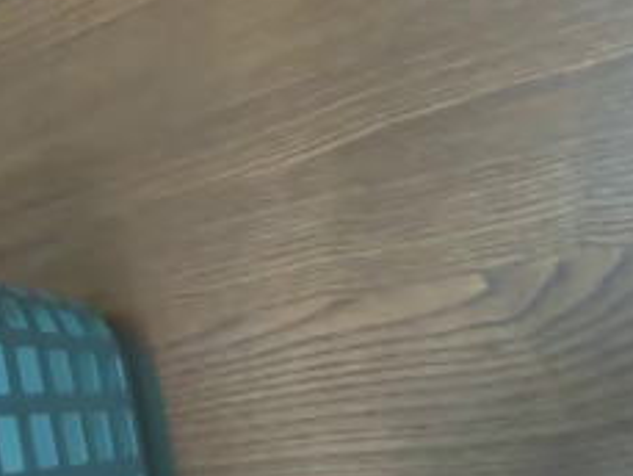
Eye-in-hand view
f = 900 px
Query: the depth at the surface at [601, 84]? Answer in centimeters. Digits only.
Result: 43.6
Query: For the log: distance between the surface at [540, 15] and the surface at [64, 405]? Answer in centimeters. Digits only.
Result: 30.7
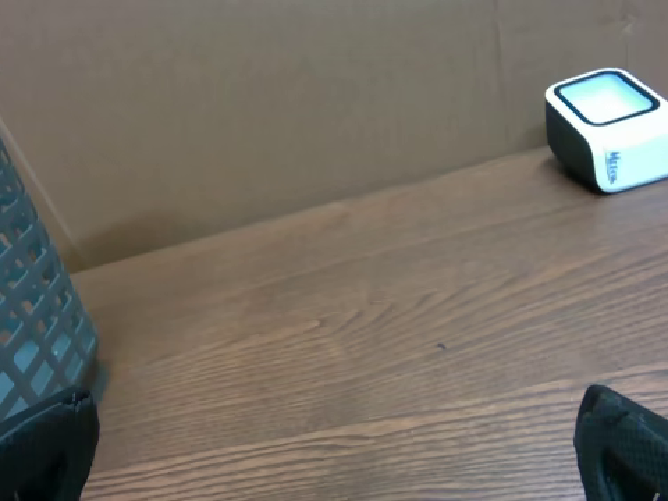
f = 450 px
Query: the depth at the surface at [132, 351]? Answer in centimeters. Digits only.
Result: 45.6
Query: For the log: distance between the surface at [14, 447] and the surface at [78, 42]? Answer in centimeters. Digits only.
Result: 63.5
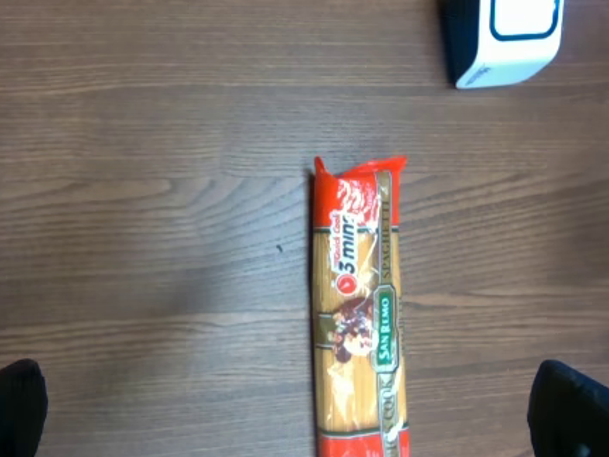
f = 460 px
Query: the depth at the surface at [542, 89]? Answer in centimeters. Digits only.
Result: 51.5
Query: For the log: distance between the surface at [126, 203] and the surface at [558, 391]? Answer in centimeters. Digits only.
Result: 38.4
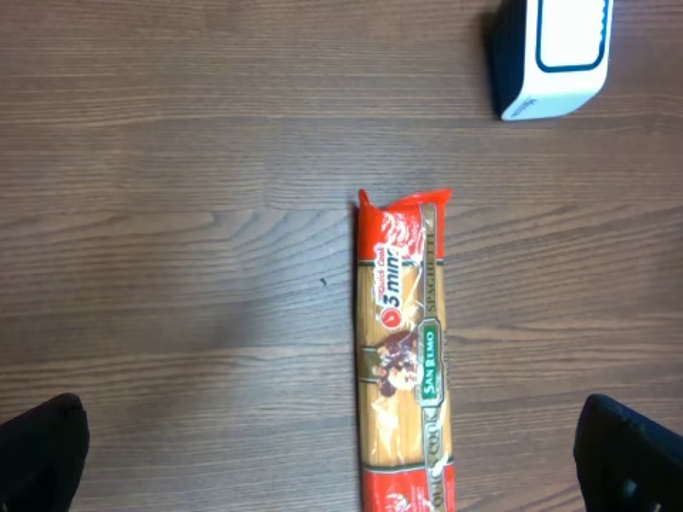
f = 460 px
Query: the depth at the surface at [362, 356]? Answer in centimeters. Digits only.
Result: 41.9
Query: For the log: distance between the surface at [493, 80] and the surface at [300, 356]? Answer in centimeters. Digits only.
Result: 34.6
